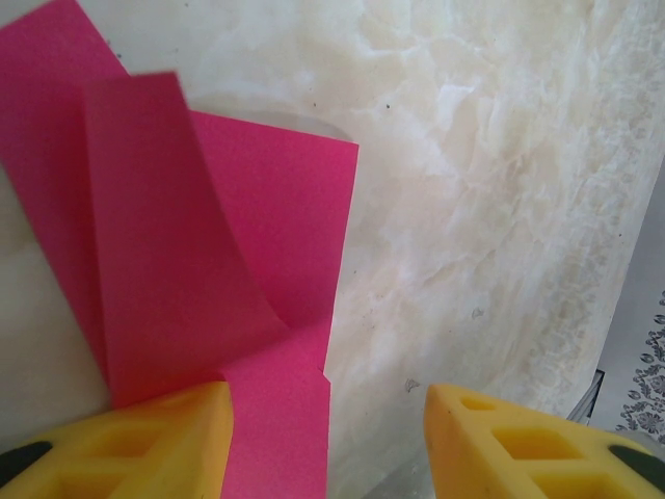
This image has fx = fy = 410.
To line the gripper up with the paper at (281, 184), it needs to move one centimetre to the left.
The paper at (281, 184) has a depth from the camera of nine centimetres.
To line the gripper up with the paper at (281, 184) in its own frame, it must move five centimetres up.
